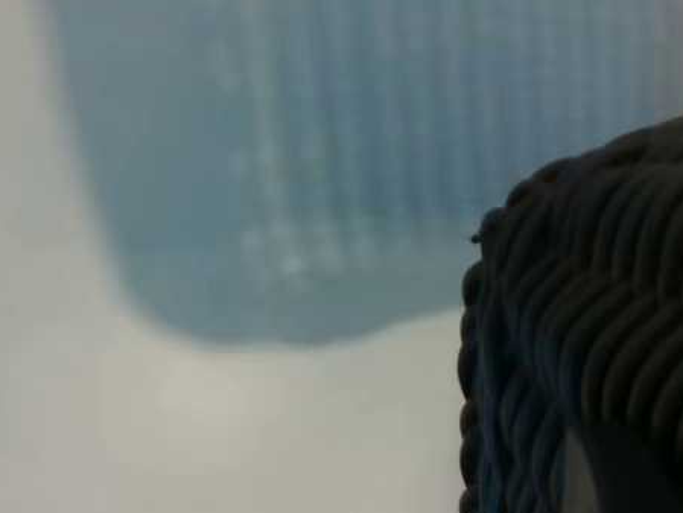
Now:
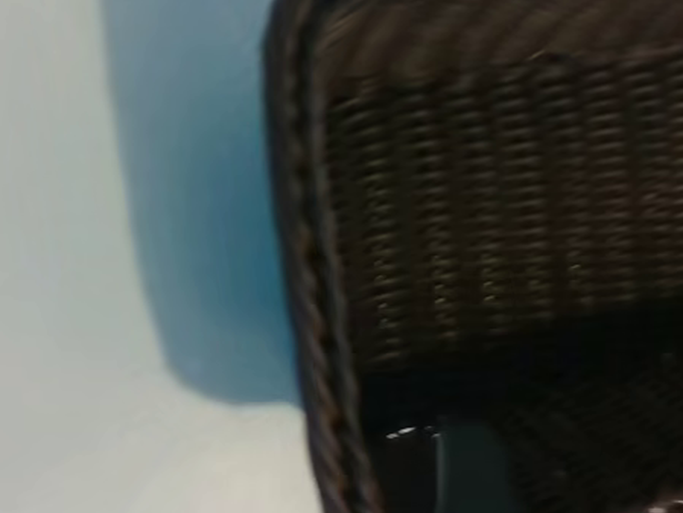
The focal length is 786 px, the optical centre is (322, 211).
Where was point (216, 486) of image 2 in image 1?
[268, 409]
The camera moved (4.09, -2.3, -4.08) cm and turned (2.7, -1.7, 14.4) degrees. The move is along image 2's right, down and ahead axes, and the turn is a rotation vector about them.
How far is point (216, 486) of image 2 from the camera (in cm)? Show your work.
Same point in image 1: (268, 409)
Lens distortion: small
Without the rotation = (268, 409) rotated by (-2.7, 1.7, -14.4) degrees = (347, 453)
Disparity in x = 347 − 216 = 131 px
Pixels from centre = 347 − 322 = 25 px
Depth = (focal length × move right − pixels from centre × move ahead) ÷ disparity = (786 × 4.09 − 25 × (-4.08)) ÷ 131 = (3214.74 − (-102)) ÷ 131 = 3316.74 ÷ 131 = 25.3 cm
